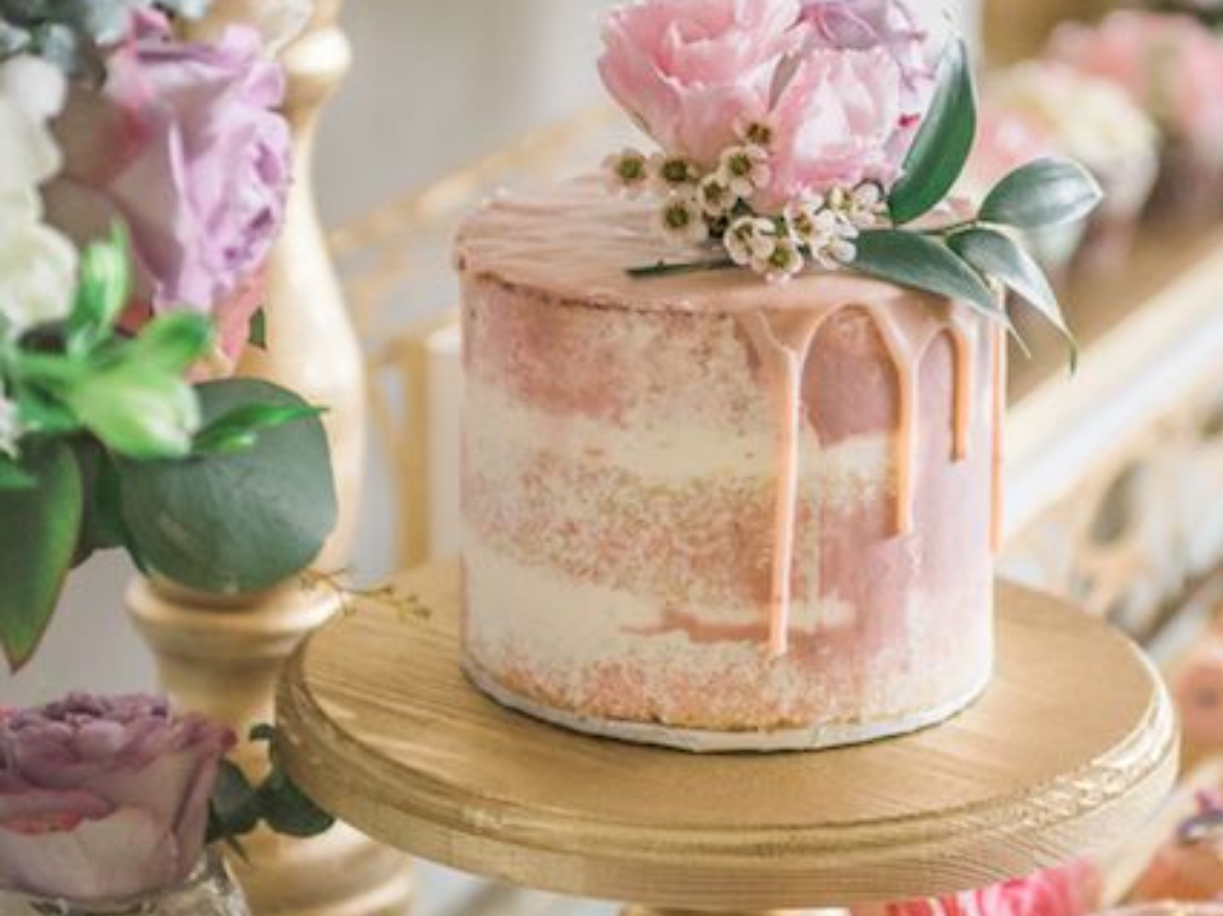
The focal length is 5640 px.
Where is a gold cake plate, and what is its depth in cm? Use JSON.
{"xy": [727, 868], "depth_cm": 130.6}
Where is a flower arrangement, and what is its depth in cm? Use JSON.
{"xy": [819, 142], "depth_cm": 132.5}
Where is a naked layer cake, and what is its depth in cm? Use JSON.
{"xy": [742, 389], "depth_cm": 132.2}
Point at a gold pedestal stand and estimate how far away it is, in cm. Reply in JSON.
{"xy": [328, 368], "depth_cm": 152.1}
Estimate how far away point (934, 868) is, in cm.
131.8
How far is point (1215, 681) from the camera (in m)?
1.747
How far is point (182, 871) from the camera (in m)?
1.384
